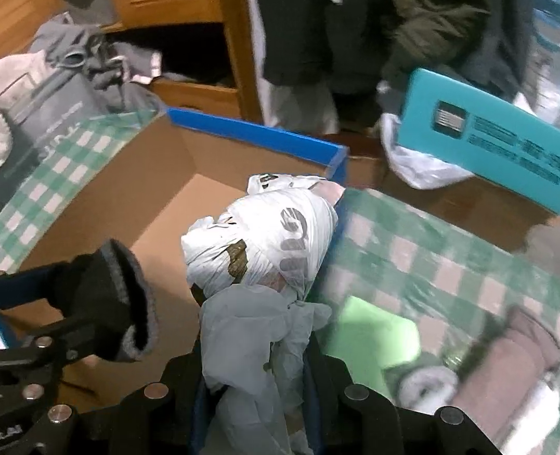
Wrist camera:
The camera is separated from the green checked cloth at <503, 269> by 30.0cm.
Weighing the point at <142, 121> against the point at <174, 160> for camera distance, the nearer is the point at <174, 160>.
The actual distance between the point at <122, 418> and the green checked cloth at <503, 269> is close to 37.9cm.
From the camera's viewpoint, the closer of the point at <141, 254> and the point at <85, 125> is the point at <141, 254>.
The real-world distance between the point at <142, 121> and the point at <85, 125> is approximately 12.6cm.
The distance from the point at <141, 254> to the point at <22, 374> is 29.8cm.
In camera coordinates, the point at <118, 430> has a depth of 5.4cm.
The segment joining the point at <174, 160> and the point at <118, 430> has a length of 37.3cm.
